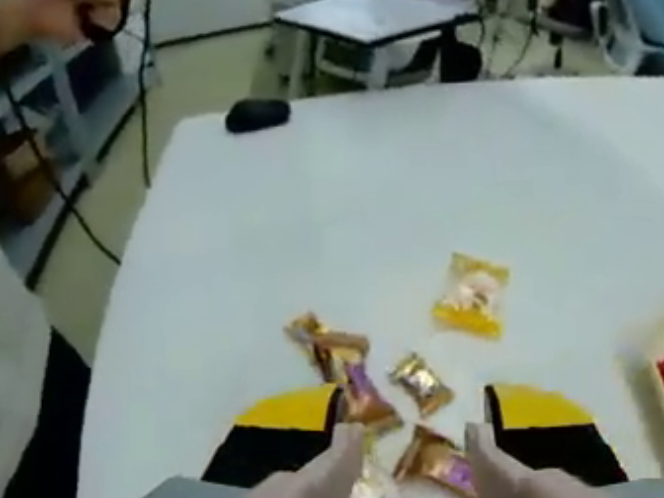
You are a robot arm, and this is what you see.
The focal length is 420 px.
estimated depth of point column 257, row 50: 349.1 cm
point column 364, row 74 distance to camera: 152.0 cm
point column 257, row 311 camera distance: 33.8 cm
